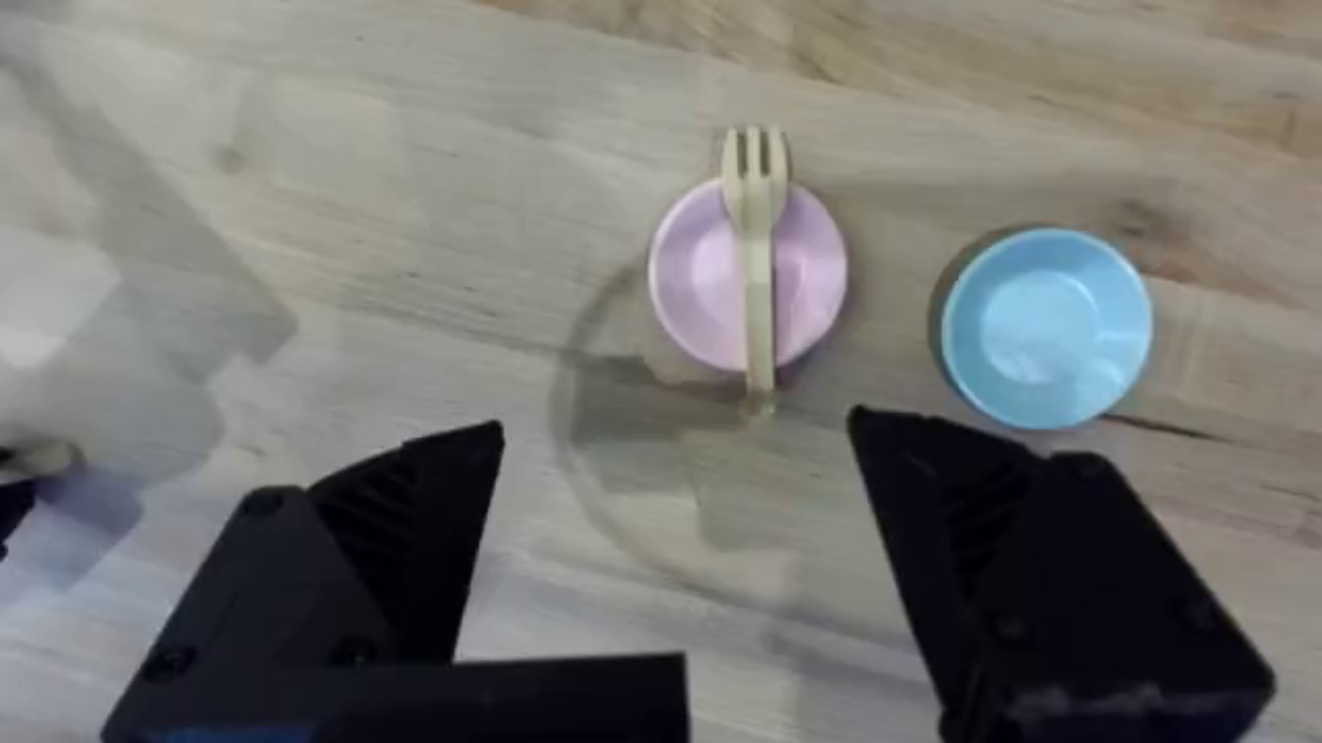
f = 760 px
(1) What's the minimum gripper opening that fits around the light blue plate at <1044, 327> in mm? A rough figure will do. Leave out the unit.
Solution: 83
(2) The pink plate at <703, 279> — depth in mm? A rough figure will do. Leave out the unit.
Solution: 310
